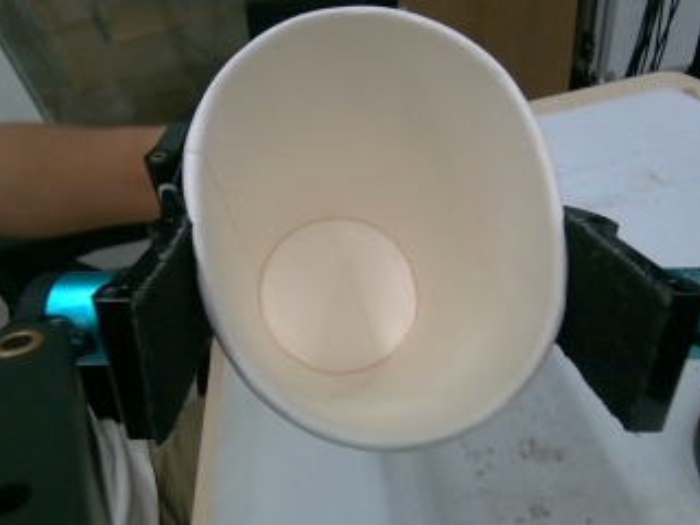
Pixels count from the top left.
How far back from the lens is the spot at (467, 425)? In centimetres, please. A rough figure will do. 9 centimetres
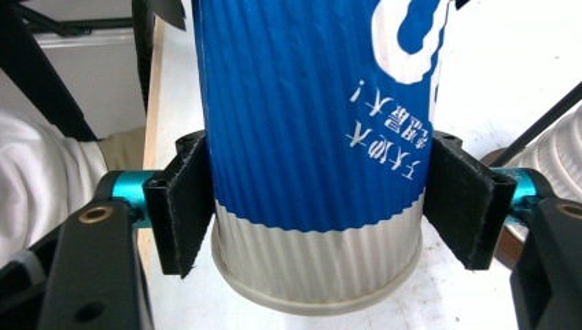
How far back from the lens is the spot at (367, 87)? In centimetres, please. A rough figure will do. 7 centimetres
